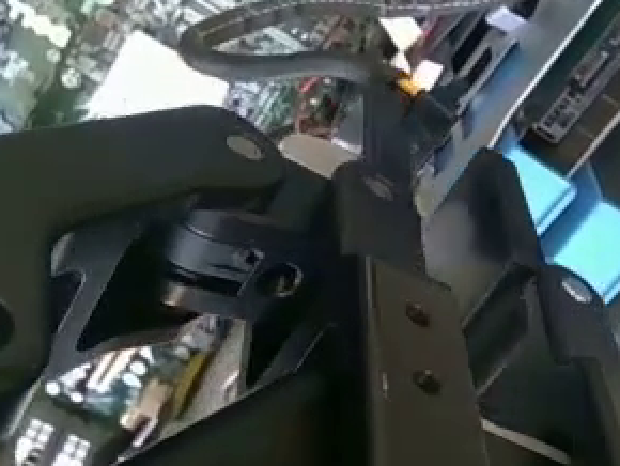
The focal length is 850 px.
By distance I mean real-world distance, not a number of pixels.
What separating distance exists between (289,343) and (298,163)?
0.082 feet

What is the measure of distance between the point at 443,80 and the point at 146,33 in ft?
0.418

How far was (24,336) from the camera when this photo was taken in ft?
0.239

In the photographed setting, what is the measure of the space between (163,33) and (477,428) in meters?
0.293

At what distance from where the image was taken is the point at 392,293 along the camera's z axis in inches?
3.71

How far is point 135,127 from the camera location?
10.4cm

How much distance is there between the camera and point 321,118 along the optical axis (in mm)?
348

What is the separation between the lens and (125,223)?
0.094 metres

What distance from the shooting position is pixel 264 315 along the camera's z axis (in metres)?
0.112

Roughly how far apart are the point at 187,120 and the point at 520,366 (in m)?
0.055

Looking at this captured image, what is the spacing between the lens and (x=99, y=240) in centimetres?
9.3

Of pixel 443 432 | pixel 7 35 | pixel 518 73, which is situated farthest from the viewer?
pixel 7 35

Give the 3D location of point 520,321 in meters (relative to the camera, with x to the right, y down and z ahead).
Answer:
(0.030, 0.013, 0.118)

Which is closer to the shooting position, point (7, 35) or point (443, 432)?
point (443, 432)

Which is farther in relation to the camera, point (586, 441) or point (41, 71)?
point (41, 71)

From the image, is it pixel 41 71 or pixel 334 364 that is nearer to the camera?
pixel 334 364

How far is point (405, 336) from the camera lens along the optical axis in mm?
89

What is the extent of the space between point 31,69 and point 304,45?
0.384 ft

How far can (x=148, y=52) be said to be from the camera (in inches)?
13.70

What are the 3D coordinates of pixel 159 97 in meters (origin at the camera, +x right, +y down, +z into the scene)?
(-0.062, -0.056, 0.357)

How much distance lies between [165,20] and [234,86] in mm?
38

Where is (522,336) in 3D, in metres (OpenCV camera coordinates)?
(0.029, 0.014, 0.116)

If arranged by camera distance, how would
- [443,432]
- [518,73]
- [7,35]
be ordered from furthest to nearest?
[7,35] → [518,73] → [443,432]
